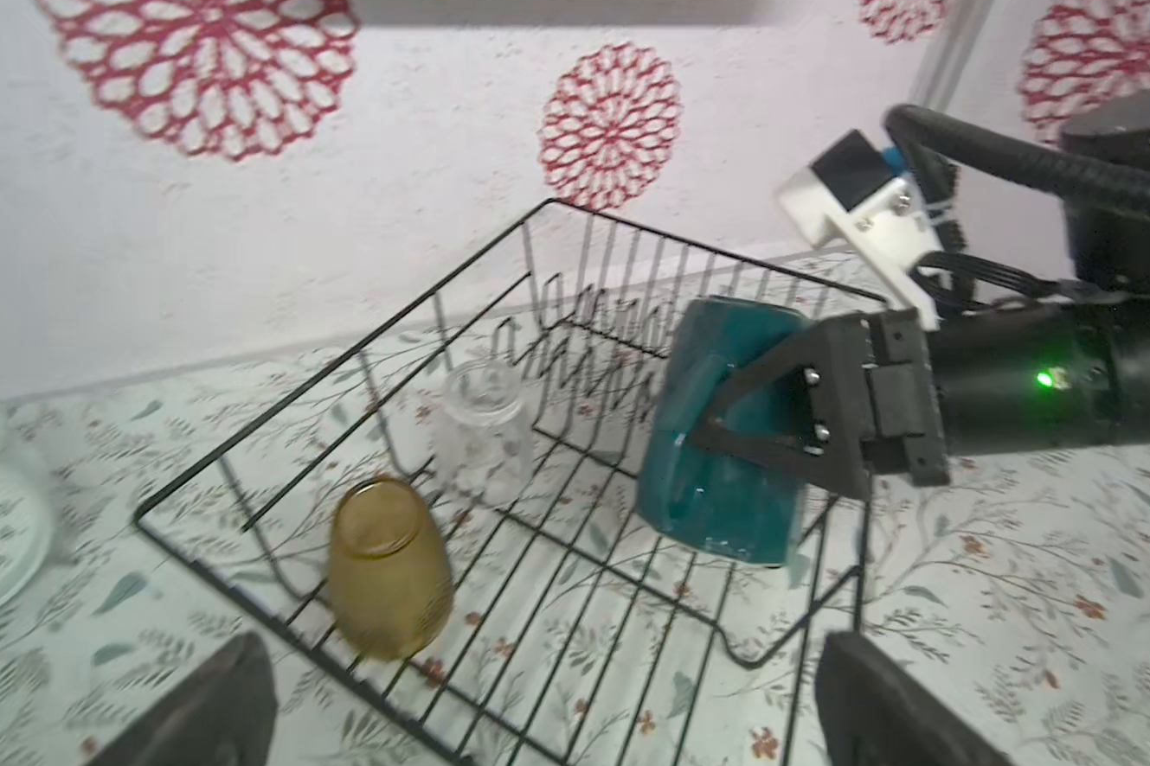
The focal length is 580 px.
The estimated length of the amber tumbler is 10.0 cm.
The z-distance from the camera to the dish rack at (605, 661) is 35.6 cm.
The amber tumbler measures 6.3 cm across.
The amber tumbler at (386, 564) and the dish rack at (605, 661) are 15.3 cm apart.
